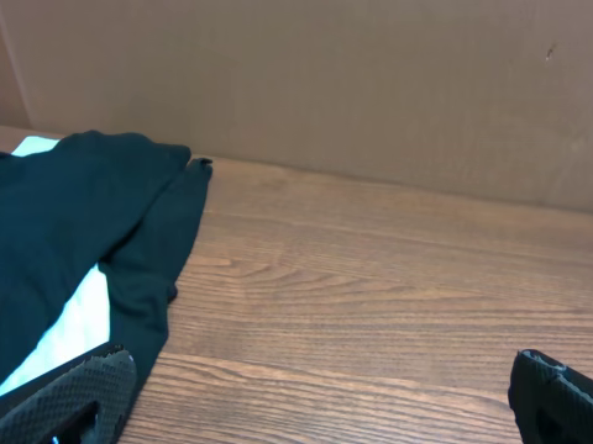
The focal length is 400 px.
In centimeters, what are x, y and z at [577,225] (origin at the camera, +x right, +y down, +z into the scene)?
(42.1, 0.5, 57.1)

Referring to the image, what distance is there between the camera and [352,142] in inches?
23.22

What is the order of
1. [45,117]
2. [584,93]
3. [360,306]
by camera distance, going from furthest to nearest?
[45,117], [584,93], [360,306]

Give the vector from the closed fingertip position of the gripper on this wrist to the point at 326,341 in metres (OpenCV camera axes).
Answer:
(0.020, 0.063, 0.231)

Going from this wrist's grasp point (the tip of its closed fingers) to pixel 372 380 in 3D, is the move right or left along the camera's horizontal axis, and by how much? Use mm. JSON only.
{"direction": "right", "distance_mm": 52}

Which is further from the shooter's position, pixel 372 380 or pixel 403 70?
pixel 403 70

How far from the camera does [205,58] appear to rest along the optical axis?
21.48 inches

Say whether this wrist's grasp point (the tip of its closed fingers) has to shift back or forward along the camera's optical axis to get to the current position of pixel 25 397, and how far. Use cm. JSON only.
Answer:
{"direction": "back", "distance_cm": 2.7}

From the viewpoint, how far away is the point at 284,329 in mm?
332

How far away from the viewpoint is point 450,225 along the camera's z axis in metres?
0.525

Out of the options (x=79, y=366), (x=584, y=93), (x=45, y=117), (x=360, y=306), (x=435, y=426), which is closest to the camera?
(x=79, y=366)

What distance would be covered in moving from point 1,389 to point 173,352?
0.328ft

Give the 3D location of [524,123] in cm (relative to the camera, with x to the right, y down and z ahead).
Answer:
(32.2, -13.9, 54.4)

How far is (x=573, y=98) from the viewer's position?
20.30 inches

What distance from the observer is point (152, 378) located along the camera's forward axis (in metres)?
0.280

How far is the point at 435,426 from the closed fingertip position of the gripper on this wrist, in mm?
224

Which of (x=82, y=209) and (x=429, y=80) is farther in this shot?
(x=429, y=80)

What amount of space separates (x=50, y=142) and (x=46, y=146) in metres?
0.010

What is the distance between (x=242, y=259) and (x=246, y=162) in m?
0.252

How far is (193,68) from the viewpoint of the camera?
0.556 metres

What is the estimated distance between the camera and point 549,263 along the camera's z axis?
469 millimetres

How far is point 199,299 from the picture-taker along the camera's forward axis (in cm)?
35.3

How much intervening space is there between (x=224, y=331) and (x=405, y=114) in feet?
1.289

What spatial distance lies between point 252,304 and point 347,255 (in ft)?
0.425

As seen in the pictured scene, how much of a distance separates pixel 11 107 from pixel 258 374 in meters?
0.598

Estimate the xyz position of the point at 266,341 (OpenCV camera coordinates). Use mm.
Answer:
(-23, 94, 320)
